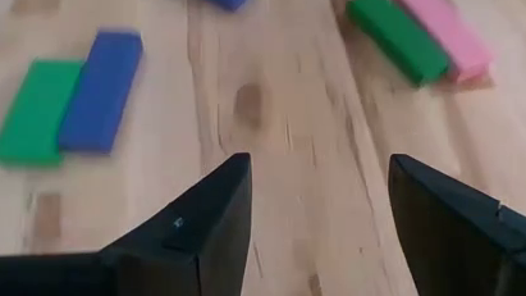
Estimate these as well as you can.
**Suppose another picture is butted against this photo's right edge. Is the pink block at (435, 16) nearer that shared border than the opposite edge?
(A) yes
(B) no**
A

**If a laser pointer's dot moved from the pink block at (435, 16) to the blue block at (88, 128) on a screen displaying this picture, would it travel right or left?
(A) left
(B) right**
A

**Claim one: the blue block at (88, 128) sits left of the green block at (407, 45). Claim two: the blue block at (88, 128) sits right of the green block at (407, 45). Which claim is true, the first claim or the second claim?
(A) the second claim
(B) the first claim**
B

